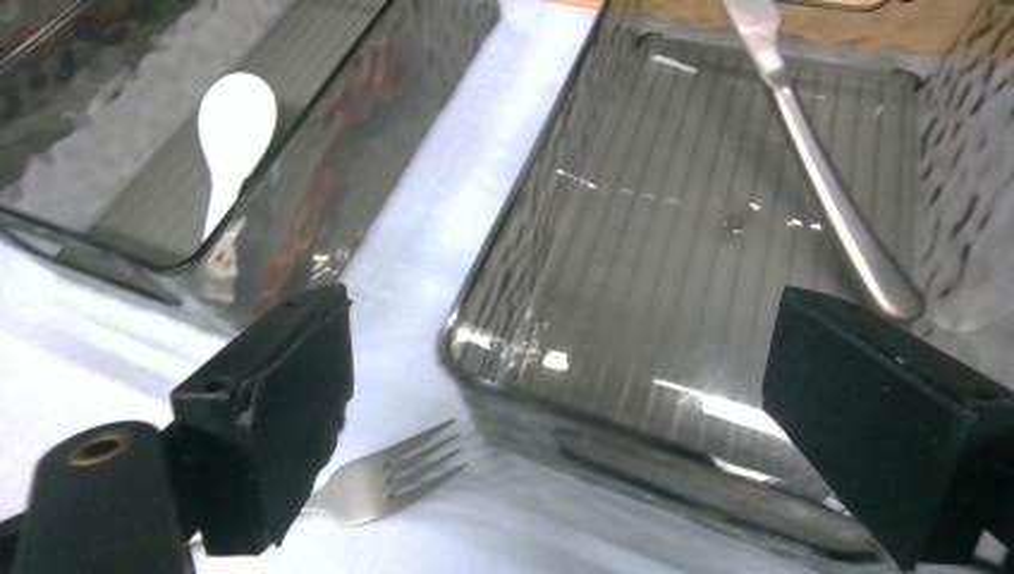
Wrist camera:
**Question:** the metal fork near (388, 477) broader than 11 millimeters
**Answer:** Yes

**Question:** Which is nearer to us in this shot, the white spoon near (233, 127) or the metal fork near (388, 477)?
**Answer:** The metal fork

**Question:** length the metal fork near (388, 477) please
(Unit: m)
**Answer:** Roughly 0.06 meters

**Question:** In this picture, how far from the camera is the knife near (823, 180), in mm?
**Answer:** Roughly 212 millimeters

